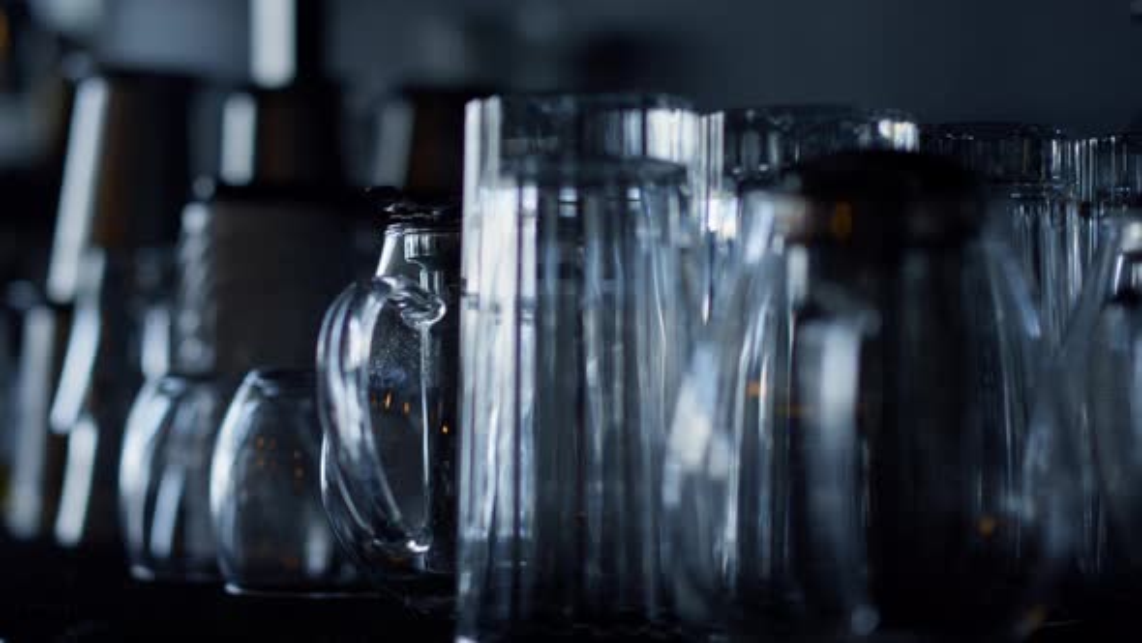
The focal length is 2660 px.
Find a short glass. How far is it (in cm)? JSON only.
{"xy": [275, 492], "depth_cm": 95.2}
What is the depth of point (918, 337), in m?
0.676
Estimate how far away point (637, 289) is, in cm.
73.6
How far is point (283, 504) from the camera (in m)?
0.953
